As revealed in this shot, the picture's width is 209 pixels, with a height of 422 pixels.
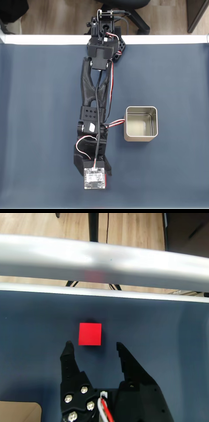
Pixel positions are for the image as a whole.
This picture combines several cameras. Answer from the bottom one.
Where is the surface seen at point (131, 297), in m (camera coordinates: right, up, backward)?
(0.049, 0.036, -0.194)

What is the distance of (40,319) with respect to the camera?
178 mm

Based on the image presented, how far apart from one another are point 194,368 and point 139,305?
0.152 metres

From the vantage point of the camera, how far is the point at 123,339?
182mm

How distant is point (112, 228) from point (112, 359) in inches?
56.16

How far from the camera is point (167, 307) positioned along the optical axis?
0.199 meters

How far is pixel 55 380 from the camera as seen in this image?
168 millimetres

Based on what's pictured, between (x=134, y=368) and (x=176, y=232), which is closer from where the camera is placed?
(x=134, y=368)

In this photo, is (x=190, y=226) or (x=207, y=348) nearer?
(x=207, y=348)

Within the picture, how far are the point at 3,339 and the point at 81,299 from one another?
13.3cm

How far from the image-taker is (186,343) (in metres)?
0.192

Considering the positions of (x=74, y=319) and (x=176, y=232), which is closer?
(x=74, y=319)

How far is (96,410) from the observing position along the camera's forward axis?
0.229 feet

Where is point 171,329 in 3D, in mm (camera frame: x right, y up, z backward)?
(125, -22, -193)

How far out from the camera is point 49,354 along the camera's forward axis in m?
0.172

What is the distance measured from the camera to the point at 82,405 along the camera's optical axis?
0.070 metres

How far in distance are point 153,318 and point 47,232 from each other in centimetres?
137.3
